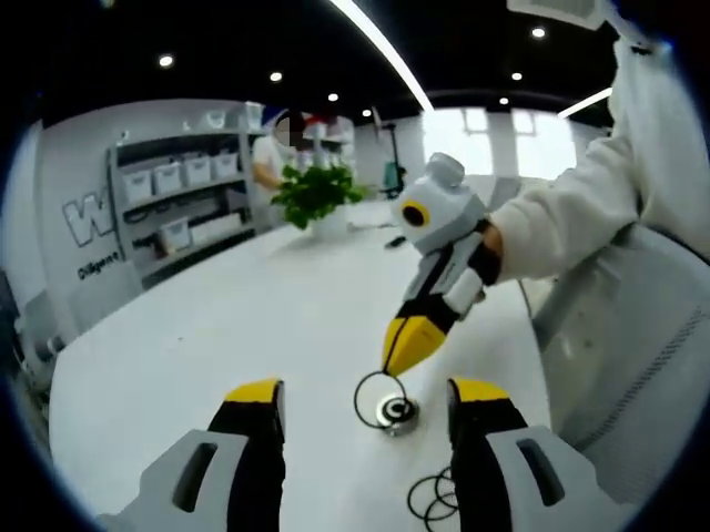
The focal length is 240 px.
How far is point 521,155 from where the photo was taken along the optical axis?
3657mm

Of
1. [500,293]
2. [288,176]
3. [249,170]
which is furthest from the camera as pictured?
[249,170]

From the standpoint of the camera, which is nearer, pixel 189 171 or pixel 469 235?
pixel 469 235

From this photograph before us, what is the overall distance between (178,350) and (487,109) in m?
5.738

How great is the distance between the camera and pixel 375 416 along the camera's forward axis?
205mm

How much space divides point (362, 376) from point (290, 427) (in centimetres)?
10.4

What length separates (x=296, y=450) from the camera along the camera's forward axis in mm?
171

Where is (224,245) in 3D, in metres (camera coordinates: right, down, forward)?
(-1.686, -0.328, 2.542)

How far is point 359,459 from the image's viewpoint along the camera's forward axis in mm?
161

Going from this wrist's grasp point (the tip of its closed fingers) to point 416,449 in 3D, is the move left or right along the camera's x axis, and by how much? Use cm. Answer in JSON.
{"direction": "right", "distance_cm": 4.5}

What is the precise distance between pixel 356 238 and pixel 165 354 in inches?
27.92

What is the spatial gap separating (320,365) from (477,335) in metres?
0.218

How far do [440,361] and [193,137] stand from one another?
8.376ft

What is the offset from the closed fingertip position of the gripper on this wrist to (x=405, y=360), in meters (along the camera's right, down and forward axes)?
(0.028, 0.007, 0.047)

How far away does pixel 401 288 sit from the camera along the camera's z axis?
1.488 ft

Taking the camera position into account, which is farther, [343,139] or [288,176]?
[343,139]

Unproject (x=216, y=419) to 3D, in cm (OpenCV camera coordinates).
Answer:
(-5.5, 5.6, 6.4)

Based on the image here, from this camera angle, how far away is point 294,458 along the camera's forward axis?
0.163 metres

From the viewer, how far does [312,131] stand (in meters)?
3.127

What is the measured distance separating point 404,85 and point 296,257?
4748mm

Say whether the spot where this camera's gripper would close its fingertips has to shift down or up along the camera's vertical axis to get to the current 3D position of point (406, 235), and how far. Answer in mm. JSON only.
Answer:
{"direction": "up", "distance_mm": 96}

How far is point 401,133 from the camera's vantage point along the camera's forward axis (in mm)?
4587

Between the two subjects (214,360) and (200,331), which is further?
(200,331)

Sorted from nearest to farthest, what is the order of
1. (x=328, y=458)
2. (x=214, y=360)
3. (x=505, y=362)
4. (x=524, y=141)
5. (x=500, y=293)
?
(x=328, y=458), (x=505, y=362), (x=214, y=360), (x=500, y=293), (x=524, y=141)

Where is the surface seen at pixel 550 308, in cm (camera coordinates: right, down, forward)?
(28.1, 5.4, 26.6)

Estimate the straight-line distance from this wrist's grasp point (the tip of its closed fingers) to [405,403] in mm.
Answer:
109

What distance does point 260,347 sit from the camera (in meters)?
0.330
